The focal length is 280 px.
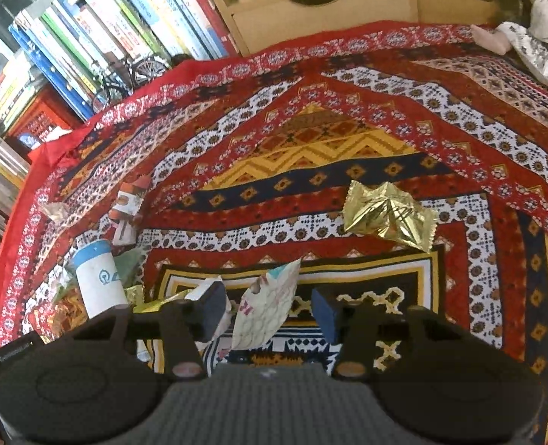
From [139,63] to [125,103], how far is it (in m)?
0.073

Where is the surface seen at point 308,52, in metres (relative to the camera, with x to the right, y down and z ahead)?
(0.045, -0.219, 0.315)

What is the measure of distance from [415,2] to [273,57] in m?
0.212

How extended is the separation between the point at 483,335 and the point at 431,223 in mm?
90

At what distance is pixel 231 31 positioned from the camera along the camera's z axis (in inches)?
13.01

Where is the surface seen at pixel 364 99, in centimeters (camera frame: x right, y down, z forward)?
(9.1, -12.3, 25.4)

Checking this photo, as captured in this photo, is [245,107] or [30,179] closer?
[245,107]

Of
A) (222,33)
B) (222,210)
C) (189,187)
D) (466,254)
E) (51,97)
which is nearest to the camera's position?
(466,254)

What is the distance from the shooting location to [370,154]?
0.225 meters

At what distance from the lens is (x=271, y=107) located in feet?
0.962

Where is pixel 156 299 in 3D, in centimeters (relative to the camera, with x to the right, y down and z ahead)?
(-10.4, 6.8, 22.9)

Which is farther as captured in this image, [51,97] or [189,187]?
[51,97]

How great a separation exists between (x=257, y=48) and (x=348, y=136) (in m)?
0.217

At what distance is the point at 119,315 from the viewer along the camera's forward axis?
3.01 inches

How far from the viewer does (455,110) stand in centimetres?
21.7

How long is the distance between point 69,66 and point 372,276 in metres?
0.561

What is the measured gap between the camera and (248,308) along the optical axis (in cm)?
16.3

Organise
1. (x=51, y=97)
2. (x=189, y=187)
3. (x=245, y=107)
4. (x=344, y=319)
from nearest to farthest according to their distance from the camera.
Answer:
1. (x=344, y=319)
2. (x=189, y=187)
3. (x=245, y=107)
4. (x=51, y=97)

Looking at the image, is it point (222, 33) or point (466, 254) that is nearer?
point (466, 254)

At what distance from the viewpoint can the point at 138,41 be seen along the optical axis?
35.6cm

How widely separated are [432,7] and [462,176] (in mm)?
257

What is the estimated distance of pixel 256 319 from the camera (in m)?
0.162

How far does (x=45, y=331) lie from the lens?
270 millimetres
